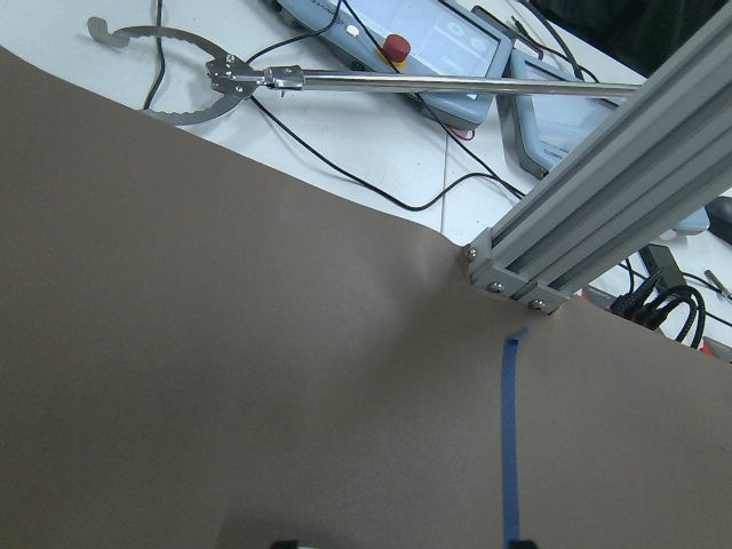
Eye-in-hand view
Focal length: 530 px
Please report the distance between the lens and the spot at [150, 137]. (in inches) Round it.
Estimated at 12 inches.
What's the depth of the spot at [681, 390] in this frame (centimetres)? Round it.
The depth is 38 centimetres.
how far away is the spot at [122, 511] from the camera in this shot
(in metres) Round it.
Approximately 0.20 metres.
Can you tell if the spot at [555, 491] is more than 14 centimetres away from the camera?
yes
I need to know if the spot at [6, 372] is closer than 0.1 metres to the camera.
no
